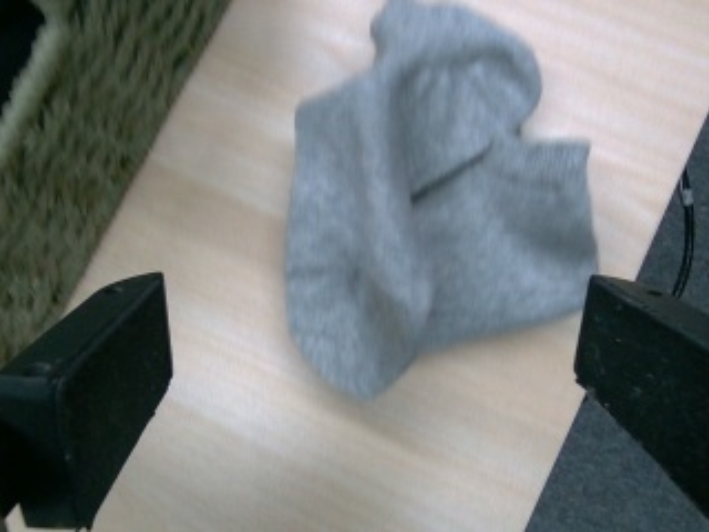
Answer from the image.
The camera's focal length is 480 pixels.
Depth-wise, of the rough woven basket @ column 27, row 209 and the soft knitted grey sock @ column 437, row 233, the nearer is the rough woven basket.
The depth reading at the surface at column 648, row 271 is 82.9 cm.
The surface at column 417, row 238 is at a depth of 17.0 cm.
